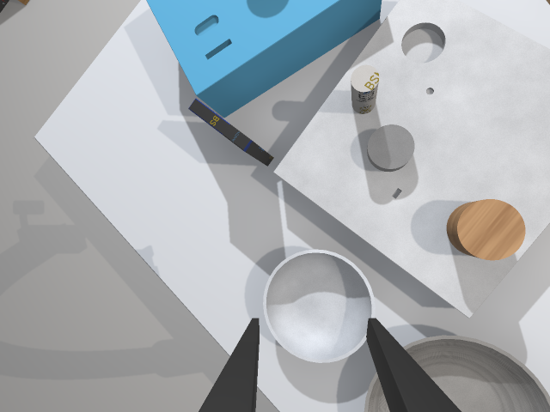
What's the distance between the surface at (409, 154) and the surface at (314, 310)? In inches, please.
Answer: 7
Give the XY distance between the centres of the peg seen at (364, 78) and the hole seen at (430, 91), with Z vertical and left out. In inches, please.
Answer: 2
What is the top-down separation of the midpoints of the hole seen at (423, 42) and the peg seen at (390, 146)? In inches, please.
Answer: 4
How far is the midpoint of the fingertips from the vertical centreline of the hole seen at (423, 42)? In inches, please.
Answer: 8
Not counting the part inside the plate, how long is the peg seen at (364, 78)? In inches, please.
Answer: 2
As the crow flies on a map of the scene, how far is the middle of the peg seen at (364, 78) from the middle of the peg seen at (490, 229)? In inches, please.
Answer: 6
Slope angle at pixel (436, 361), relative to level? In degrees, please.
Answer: 22
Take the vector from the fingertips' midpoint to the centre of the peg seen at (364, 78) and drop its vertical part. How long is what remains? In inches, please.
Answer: 6
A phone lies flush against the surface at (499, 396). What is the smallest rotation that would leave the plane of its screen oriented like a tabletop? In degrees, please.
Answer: 21
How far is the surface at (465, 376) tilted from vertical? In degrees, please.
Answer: 90
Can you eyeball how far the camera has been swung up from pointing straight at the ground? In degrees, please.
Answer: 13
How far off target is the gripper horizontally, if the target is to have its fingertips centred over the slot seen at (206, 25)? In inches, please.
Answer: 9
